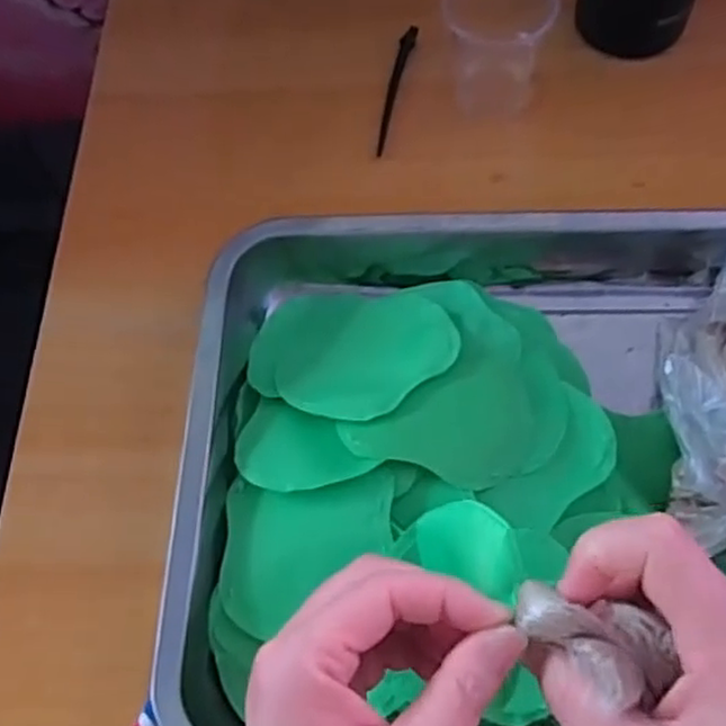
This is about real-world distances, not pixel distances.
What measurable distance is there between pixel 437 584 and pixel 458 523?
1.32 inches

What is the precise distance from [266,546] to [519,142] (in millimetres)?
313

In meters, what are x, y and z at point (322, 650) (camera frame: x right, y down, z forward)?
(-0.012, 0.083, 0.225)

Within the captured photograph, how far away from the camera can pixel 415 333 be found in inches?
15.46

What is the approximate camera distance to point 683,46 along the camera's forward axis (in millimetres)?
546

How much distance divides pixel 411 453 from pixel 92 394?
190mm

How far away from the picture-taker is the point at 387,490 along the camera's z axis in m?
0.343

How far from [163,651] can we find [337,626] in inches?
4.72

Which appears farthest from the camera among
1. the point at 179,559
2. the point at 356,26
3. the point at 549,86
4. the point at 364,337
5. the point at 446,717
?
the point at 356,26

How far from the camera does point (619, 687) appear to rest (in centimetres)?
22.4

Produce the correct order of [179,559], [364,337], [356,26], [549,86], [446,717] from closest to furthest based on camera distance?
1. [446,717]
2. [179,559]
3. [364,337]
4. [549,86]
5. [356,26]

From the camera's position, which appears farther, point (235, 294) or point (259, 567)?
point (235, 294)

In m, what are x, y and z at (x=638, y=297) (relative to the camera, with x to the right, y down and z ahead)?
(0.151, -0.036, 0.431)

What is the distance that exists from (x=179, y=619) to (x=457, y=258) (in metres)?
0.235

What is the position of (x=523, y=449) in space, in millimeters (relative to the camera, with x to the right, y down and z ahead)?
(73, 39, 355)

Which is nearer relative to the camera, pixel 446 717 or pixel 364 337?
pixel 446 717

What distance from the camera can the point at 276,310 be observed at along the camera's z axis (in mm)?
431

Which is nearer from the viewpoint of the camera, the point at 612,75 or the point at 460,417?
the point at 460,417

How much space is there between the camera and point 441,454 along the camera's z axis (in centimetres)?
34.9

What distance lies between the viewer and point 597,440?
0.360m

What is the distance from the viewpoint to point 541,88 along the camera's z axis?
0.532m

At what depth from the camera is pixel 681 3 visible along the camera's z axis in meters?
0.495

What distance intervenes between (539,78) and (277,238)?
0.239 m
